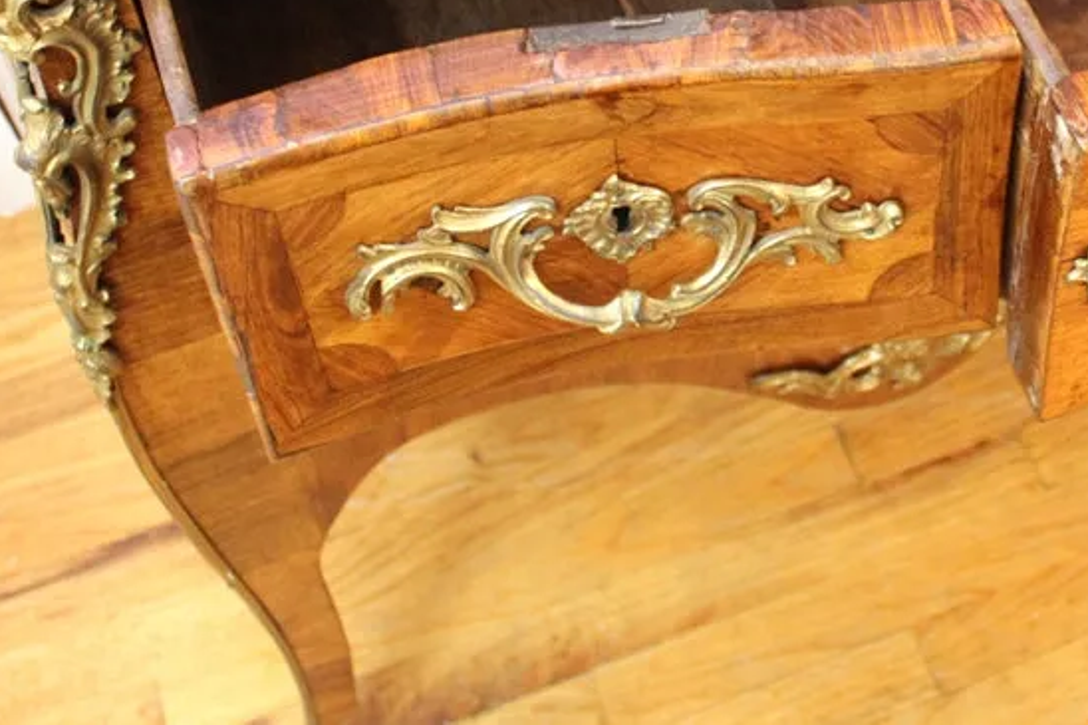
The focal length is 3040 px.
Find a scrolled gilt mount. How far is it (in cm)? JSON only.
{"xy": [616, 239], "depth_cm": 117.3}
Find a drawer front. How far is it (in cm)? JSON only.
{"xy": [606, 209], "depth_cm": 115.6}
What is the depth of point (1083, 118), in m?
1.119
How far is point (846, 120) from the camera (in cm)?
114.1
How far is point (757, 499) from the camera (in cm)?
175.5
